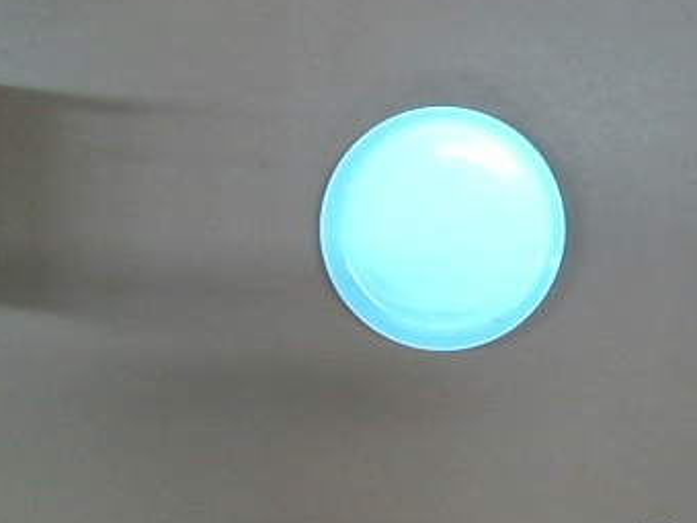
What's the camera's distance to the plate at 443,232? No need to be exact.
=> about 608 mm
Find the distance between the surface at 201,21 and the camera. No need to be exact.
=> about 618 mm
Tell me the distance from the viewpoint to the surface at 429,519. No need to be exact.
=> about 637 mm
What depth would a depth sensor at the camera report for the surface at 308,403? No need to be exact.
=> about 640 mm
Give me the depth of the surface at 564,165. No need to be exact.
=> about 590 mm
